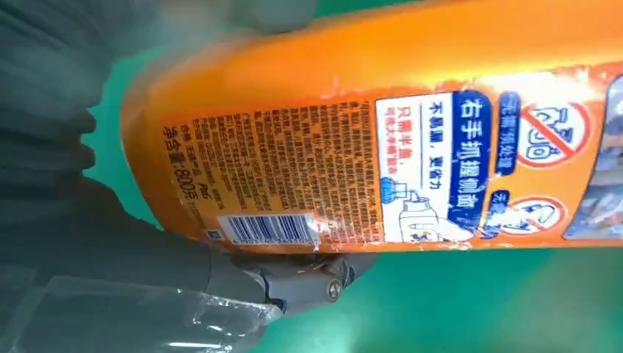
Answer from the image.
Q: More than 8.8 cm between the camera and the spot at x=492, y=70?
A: nope
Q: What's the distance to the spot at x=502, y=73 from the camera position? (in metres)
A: 0.068 m
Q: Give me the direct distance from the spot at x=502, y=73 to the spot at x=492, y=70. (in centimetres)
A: 0.2 cm
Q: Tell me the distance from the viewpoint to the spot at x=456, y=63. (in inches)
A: 2.7 in
